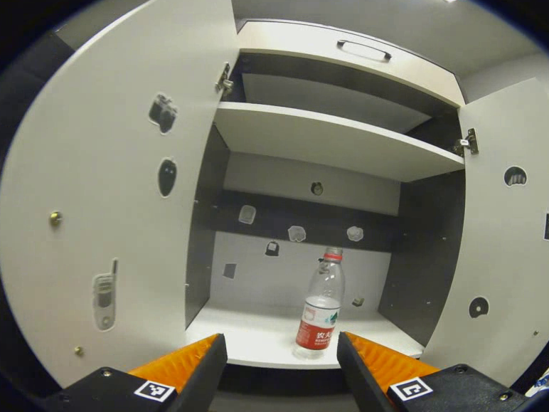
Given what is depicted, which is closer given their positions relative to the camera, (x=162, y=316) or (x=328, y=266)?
(x=162, y=316)

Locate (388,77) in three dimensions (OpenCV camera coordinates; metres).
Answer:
(0.222, -0.302, 0.347)

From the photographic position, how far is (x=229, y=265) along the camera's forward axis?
0.54m

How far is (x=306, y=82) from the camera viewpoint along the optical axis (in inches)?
17.03

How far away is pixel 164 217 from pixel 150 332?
13.8cm

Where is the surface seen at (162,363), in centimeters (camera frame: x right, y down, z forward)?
(-6.1, 9.0, 7.9)

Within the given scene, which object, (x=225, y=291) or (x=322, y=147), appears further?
(x=225, y=291)

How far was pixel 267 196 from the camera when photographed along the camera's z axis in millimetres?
566

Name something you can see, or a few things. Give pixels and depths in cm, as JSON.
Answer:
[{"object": "bottle", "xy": [320, 305], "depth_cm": 30.7}]

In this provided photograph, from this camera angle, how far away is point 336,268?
13.39 inches

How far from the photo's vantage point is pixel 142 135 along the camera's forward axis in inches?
6.10

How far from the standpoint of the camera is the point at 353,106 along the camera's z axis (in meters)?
0.50

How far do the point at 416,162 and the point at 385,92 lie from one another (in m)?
0.19

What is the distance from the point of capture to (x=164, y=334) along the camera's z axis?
203mm

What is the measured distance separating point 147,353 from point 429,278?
0.51 m

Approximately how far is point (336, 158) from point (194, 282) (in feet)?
1.40

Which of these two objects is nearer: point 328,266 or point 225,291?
point 328,266

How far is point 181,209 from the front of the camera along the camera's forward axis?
263 mm
